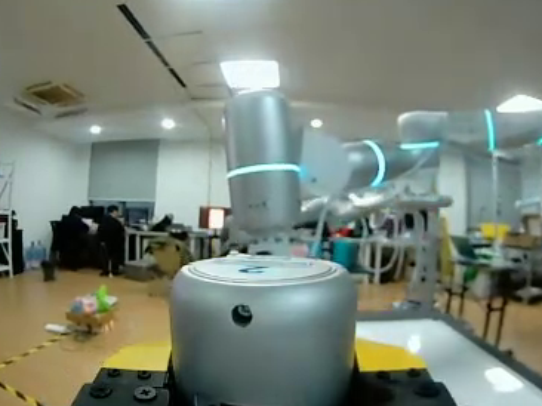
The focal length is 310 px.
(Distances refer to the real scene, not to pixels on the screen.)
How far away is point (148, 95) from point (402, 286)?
4607 millimetres

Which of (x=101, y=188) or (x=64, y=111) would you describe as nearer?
(x=64, y=111)

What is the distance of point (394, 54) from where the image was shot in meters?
2.673

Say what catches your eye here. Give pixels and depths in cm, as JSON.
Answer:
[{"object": "probe", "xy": [262, 390], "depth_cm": 6.7}]

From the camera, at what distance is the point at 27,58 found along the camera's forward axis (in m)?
2.290

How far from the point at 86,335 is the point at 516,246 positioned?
5.099 m

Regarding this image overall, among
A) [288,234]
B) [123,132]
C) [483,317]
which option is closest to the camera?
[288,234]

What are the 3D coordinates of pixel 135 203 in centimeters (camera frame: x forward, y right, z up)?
(528.4, -243.4, -1.0)

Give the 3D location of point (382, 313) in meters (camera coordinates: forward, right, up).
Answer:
(0.809, 0.316, -0.311)

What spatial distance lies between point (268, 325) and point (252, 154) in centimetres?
34.6

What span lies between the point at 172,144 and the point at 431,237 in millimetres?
4530

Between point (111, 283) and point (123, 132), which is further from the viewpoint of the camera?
point (123, 132)

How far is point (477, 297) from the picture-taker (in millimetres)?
3348

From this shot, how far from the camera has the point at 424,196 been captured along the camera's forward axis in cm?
200.7

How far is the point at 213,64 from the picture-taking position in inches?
120.96

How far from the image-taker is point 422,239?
2.189 meters

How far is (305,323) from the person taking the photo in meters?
0.069

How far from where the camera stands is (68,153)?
5.006m
